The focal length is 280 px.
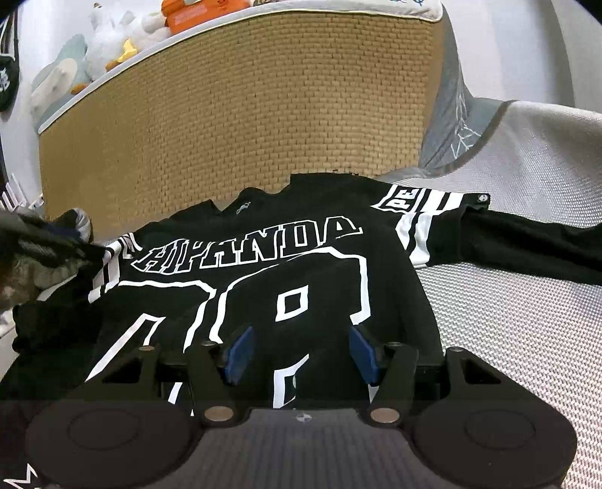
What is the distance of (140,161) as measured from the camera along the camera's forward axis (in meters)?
0.514

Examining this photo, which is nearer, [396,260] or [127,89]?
[396,260]

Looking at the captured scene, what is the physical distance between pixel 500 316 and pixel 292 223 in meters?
0.269

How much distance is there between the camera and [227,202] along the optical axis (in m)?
0.512

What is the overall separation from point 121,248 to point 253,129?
316mm

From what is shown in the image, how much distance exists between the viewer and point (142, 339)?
228 millimetres

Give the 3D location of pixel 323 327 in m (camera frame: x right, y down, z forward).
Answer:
(0.015, 0.041, 0.190)

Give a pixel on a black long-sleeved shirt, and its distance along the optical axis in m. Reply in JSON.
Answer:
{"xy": [271, 241], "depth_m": 0.327}

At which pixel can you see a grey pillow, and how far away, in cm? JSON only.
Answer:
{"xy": [463, 128], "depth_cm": 42.2}

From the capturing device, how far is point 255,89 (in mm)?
449

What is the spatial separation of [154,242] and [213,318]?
10.32 inches

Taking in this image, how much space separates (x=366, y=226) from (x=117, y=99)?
2.048 feet

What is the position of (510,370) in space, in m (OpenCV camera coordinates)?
(0.124, 0.061, 0.123)

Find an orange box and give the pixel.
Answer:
(202, 14)

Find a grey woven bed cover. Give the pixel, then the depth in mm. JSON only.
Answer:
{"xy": [527, 319], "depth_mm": 147}

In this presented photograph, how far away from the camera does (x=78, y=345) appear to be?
0.217m

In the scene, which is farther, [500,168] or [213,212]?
[213,212]

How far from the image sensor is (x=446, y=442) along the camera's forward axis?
4.4 centimetres

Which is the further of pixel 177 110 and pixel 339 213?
pixel 177 110

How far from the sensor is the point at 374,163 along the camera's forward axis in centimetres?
45.8

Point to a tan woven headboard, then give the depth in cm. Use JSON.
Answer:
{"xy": [244, 132], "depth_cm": 47.9}

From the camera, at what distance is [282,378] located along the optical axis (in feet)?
0.539
